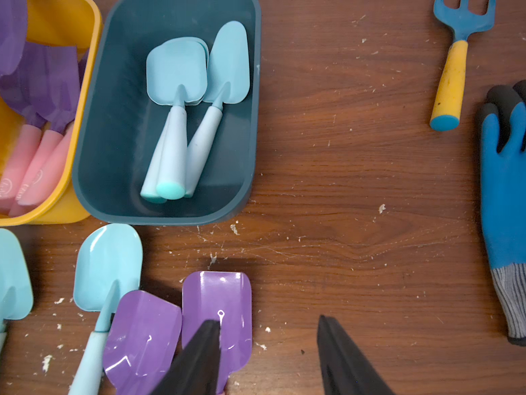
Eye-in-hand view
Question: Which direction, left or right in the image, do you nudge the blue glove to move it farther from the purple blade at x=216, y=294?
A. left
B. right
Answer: B.

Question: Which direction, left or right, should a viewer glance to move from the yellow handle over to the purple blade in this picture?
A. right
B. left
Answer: B.

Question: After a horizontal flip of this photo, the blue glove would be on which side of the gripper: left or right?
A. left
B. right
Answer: A.

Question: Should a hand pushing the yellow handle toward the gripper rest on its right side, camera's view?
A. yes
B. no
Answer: A.

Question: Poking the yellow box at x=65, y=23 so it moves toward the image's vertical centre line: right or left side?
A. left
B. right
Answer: A.

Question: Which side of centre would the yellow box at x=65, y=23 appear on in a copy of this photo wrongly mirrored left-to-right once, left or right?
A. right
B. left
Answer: A.

